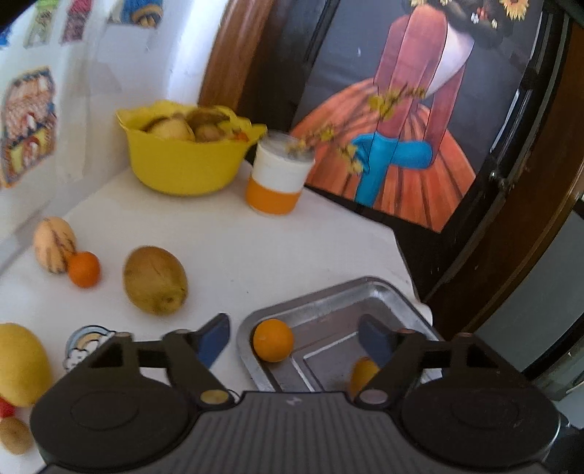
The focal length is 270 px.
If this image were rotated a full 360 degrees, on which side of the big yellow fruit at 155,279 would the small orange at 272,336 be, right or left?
right
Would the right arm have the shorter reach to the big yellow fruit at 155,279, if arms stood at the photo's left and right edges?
no
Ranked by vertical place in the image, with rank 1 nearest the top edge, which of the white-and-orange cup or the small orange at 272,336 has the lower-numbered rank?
the white-and-orange cup
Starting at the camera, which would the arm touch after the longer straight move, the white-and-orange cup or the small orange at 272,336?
the white-and-orange cup
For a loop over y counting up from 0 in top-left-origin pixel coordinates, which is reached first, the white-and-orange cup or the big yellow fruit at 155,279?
the white-and-orange cup
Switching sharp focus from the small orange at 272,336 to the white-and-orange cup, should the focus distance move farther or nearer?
farther
